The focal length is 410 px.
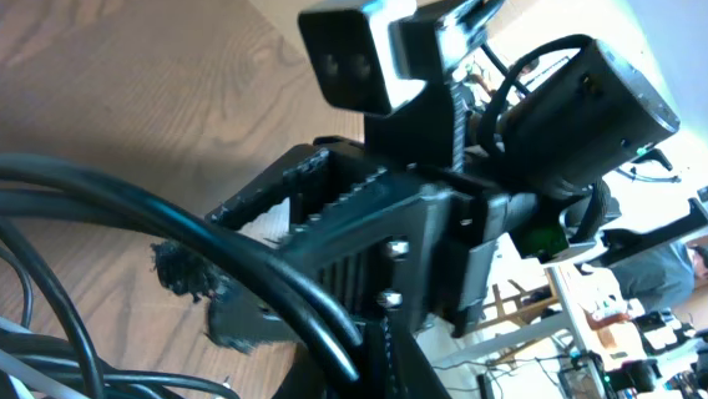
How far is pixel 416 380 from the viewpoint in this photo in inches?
2.58

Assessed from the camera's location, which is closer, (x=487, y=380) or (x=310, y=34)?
(x=310, y=34)

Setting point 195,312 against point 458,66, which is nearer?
point 458,66

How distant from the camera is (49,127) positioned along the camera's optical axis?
14.42 inches

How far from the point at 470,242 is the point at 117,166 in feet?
1.223

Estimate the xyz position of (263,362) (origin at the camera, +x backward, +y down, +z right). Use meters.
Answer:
(-0.408, 0.163, -0.091)

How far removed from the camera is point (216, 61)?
61.6 cm

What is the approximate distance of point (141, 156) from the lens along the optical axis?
1.399 ft

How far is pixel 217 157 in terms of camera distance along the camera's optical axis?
51.1 centimetres

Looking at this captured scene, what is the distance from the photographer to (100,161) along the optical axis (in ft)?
1.271

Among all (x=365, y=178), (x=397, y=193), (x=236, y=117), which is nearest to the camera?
(x=397, y=193)

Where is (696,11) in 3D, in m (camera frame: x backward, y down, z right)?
(-2.869, -1.380, 2.517)

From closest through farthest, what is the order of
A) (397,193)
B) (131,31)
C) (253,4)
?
1. (397,193)
2. (131,31)
3. (253,4)

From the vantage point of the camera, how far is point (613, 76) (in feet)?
0.517

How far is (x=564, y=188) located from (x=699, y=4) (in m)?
3.862

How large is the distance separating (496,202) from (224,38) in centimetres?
64.5

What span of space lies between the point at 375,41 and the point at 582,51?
97 mm

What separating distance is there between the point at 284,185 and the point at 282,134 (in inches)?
19.83

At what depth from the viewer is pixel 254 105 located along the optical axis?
633 millimetres

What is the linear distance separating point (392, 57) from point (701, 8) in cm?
393.6

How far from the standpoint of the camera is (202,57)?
1.957 ft

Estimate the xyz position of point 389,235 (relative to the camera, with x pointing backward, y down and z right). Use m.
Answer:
(-0.136, 0.012, 0.012)

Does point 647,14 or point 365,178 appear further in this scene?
point 647,14
